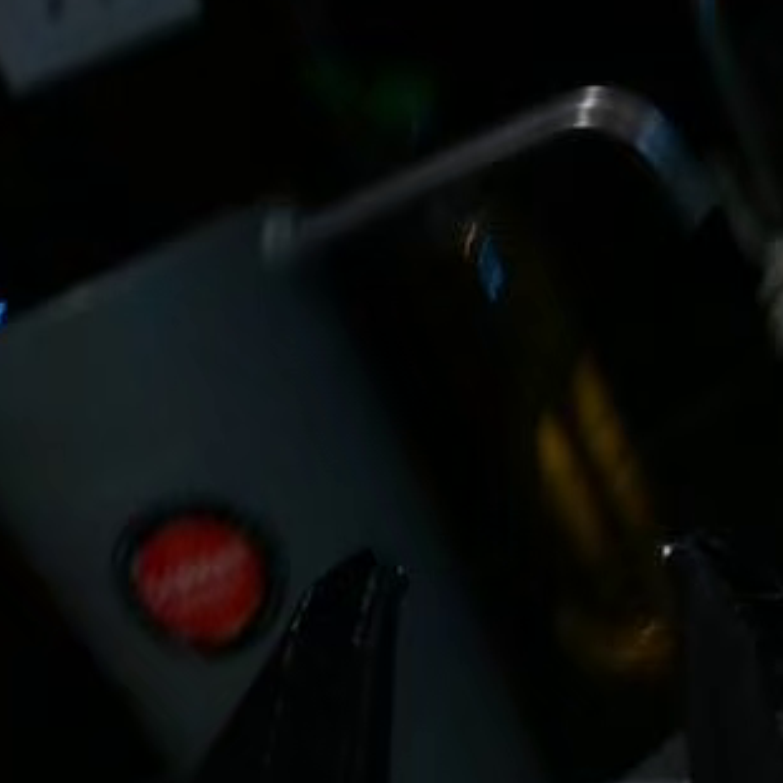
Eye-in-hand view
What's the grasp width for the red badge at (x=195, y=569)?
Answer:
~3.5 cm
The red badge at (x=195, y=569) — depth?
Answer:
~26.0 cm
